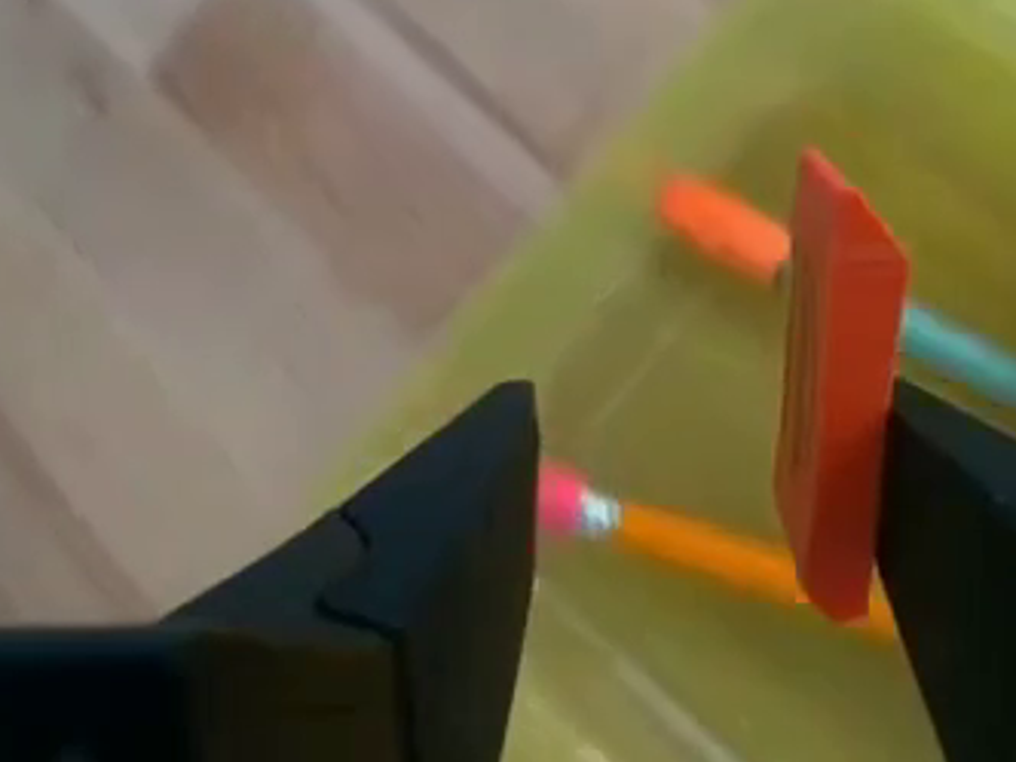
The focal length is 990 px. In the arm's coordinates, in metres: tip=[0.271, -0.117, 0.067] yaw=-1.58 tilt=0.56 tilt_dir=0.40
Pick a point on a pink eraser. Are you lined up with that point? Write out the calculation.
Pink eraser: pixel (561, 488)
Going straight down, the gripper lands at: (780, 411)
Gap right in the picture ~ -0.037 m
Gap up in the picture ~ -0.013 m
Picture right, in the arm's axes = (cos(yaw), sin(yaw)) = (cos(-1.58), sin(-1.58)) = (-0.009, -1.000)
Picture up, in the arm's axes = (-sin(yaw), cos(yaw)) = (1.000, -0.009)
Move = gap right * picture right + gap up * picture up = -0.037 * (-0.009, -1.000) + (-0.013) * (1.000, -0.009) = (-0.013, 0.037) m
Goal = tip + move = (0.271, -0.117) + (-0.013, 0.037) = (0.258, -0.080) m
Distance to move = sqrt((-0.013)**2 + 0.037**2) = 0.039 m
Lined up (within 0.02 m)? 0.039 >= 0.02, so no
